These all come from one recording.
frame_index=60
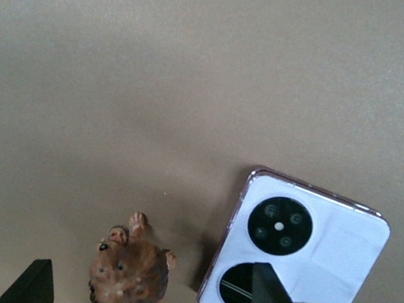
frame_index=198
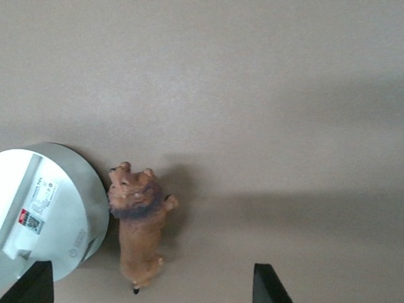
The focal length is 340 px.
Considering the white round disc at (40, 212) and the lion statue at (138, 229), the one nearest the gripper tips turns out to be the lion statue.
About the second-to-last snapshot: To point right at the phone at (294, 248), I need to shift 7.0 cm to the right and 1.5 cm up.
